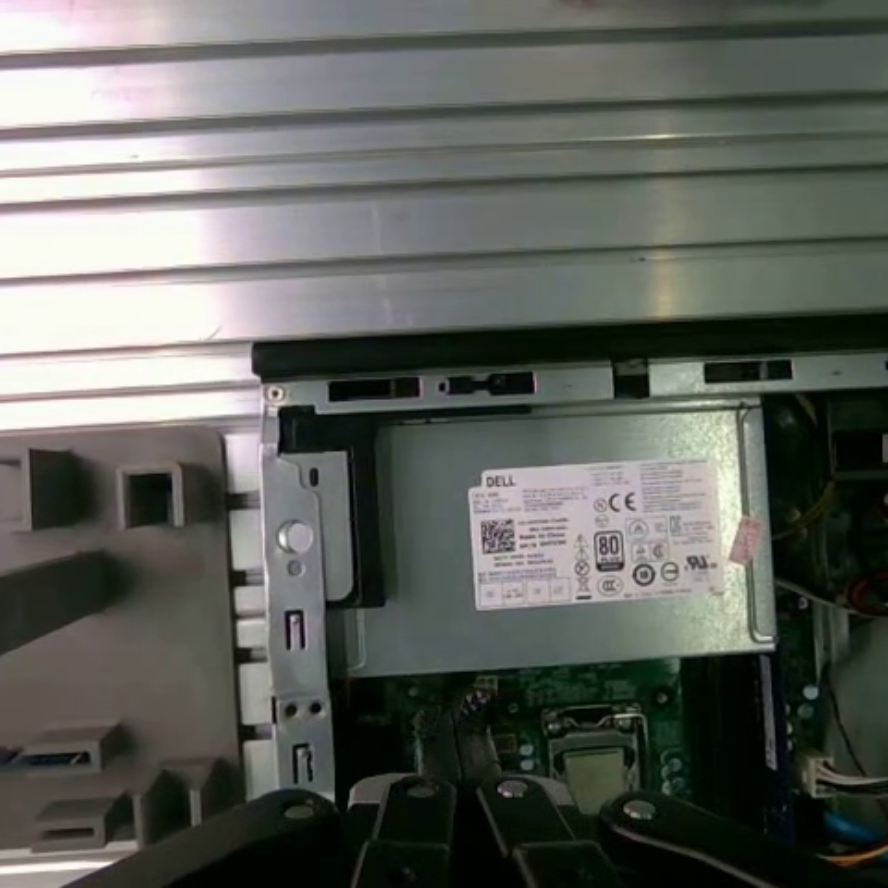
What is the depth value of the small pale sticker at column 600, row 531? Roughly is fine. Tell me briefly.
That's 9 in.
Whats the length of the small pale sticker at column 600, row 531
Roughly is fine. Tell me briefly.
Roughly 3 in.
